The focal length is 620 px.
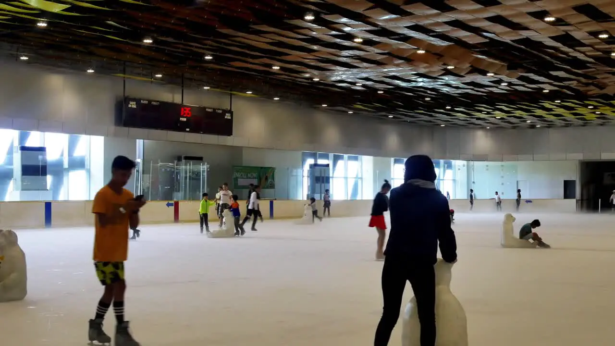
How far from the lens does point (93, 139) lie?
24.6 meters

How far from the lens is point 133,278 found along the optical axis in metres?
9.68

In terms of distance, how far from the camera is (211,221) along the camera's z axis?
27.8 m

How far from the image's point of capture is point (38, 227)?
72.7 feet

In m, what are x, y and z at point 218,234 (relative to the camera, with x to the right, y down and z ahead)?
(-2.59, 1.79, 18.17)

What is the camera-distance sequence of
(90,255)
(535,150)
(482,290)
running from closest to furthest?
(482,290), (90,255), (535,150)

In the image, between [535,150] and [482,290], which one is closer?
[482,290]

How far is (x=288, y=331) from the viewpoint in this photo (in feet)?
19.7

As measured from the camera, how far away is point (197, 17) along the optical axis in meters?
14.9

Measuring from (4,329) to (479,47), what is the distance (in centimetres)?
1568

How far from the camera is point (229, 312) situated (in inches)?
273

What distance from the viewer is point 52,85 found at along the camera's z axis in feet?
74.1

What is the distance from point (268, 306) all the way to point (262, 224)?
61.7 feet

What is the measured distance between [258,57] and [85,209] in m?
9.31

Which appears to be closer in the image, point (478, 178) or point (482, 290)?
point (482, 290)

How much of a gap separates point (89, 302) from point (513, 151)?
39878 millimetres

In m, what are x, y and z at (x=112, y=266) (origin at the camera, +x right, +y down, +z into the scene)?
(-1.65, 0.79, 5.25)

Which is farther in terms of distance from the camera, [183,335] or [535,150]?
[535,150]

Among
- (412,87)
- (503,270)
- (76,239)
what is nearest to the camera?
(503,270)

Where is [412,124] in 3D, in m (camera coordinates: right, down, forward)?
(6.82, -3.17, 40.47)

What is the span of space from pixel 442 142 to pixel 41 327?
1536 inches

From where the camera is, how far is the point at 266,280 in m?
9.41

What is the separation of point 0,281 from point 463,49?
14902 mm
